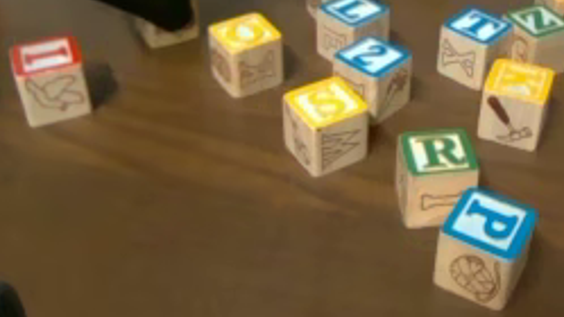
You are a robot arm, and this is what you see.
A gripper closing on the cube located at (481, 254) needs an opening of about 3.2 centimetres.
The range from the camera to the cube located at (481, 254) is 27.2 centimetres.
